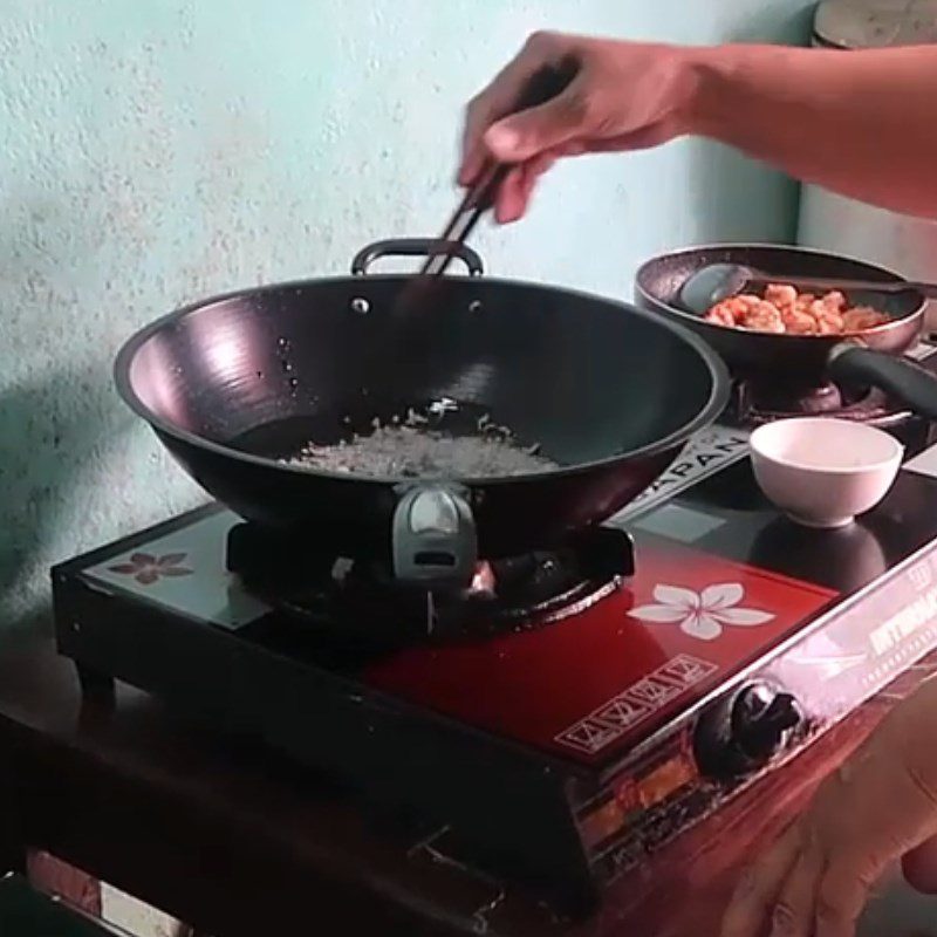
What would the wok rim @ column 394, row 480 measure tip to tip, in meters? 0.326 meters
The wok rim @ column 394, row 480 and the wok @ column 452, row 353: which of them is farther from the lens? the wok
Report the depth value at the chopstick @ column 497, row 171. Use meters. 1.523 meters
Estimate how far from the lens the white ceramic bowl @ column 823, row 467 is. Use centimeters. 157.0 centimeters
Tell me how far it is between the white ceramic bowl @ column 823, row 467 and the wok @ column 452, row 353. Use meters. 0.239 meters
